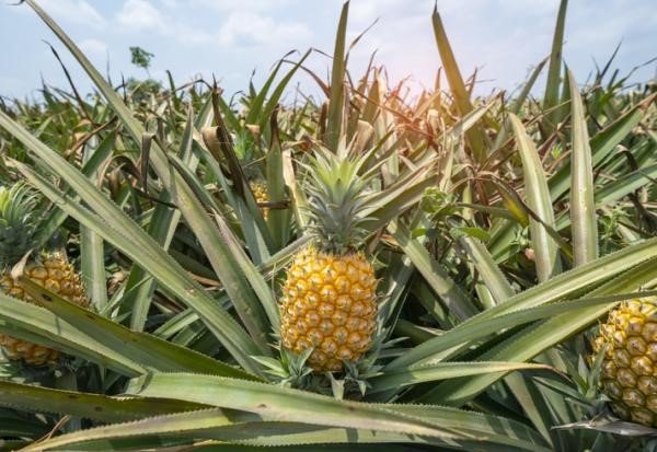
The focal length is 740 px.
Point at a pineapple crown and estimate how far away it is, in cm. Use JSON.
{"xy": [337, 200], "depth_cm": 93.0}
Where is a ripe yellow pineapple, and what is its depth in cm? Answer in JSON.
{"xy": [331, 270], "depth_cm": 91.6}
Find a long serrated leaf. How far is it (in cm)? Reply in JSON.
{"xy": [149, 261], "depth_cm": 100.3}
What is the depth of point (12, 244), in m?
1.000
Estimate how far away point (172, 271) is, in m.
1.011
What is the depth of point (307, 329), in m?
0.917
